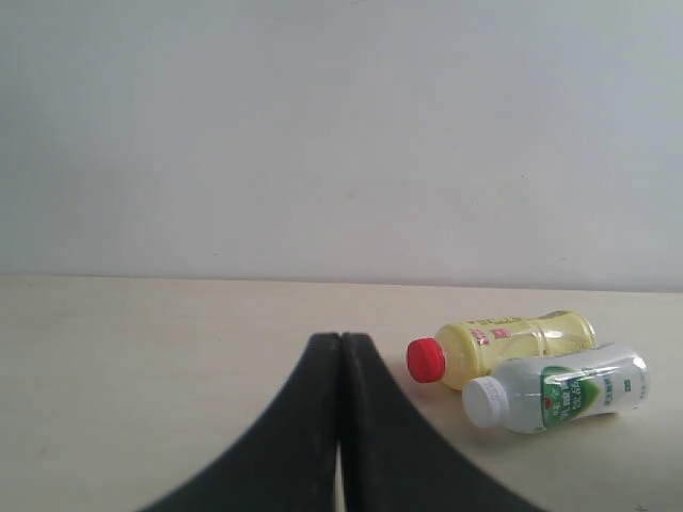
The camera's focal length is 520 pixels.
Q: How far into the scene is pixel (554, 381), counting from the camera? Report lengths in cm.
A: 44.4cm.
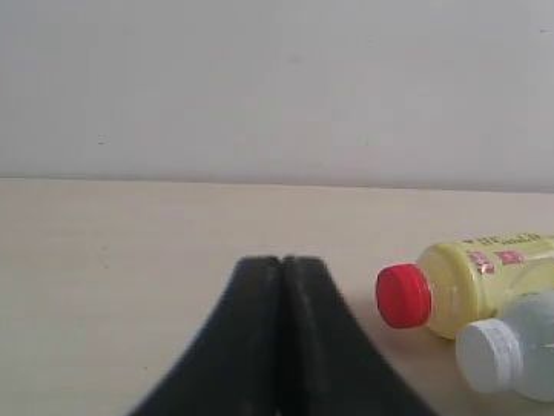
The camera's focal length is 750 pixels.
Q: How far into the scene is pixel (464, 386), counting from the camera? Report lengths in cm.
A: 49.0cm.
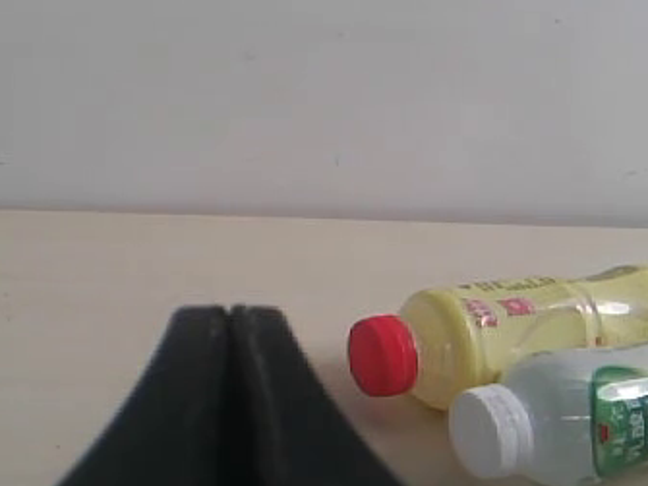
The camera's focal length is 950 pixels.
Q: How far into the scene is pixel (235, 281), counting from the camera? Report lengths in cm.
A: 63.2cm.
